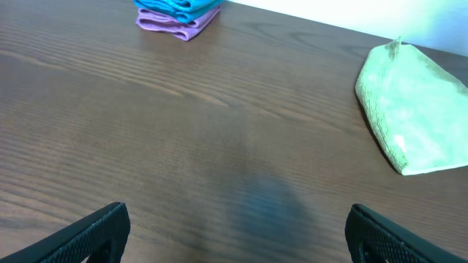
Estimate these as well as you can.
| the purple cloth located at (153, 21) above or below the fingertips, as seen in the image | Above. |
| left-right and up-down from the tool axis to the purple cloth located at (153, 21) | Left by 0.14 m and up by 0.06 m. |
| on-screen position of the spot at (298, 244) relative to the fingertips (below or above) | Below. |
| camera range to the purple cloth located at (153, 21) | 0.41 m. |
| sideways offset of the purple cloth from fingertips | Left by 0.14 m. |
